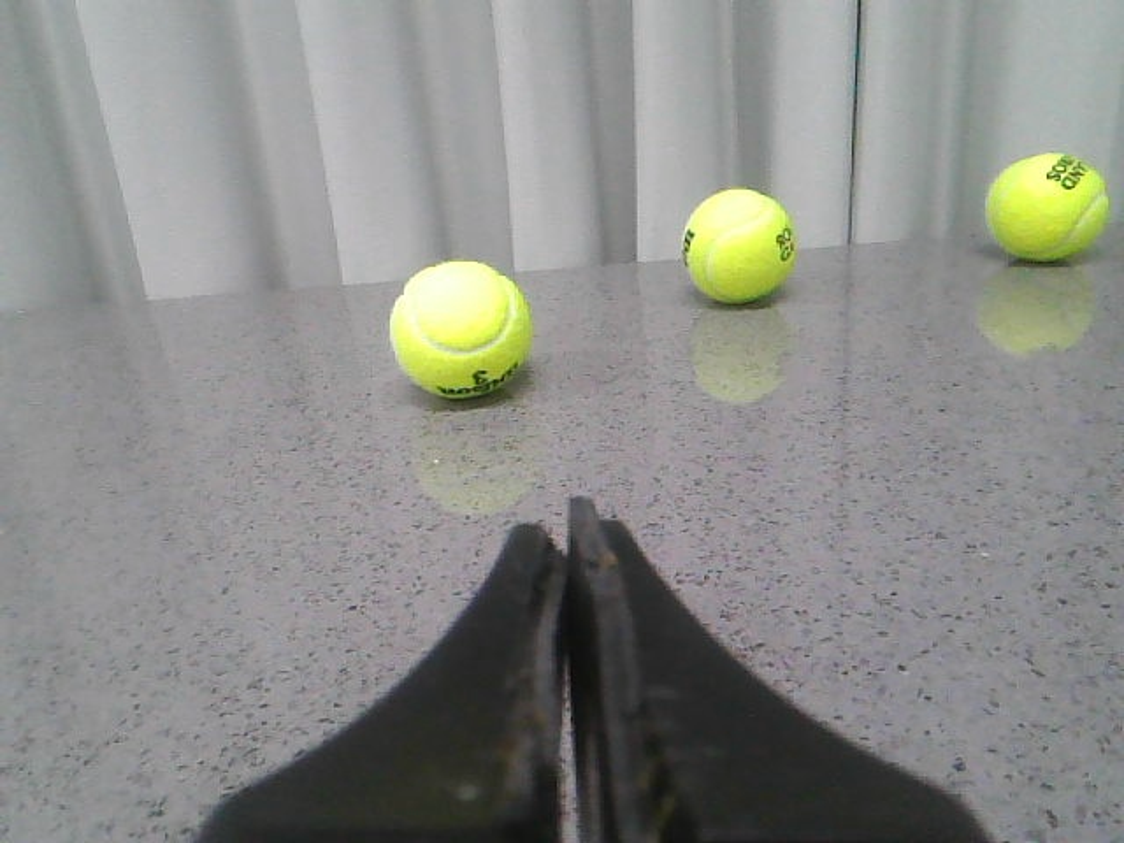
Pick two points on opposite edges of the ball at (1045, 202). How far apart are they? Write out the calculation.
Real span: about 6.4 cm
Opposite edges: (1034, 157), (1059, 258)
Span in the image = sqrt((1059 - 1034)^2 + (258 - 157)^2) = 104 px
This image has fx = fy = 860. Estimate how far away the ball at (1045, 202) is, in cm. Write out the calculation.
Depth = focal length * real span / span in the image = 860 * 6.4 / 104 = 52.9 cm
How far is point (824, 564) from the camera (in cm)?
27.0
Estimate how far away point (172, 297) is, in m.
0.68
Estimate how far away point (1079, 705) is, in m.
0.21
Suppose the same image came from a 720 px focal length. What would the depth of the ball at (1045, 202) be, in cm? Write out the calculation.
Depth = focal length * real span / span in the image = 720 * 6.4 / 104 = 44.3 cm
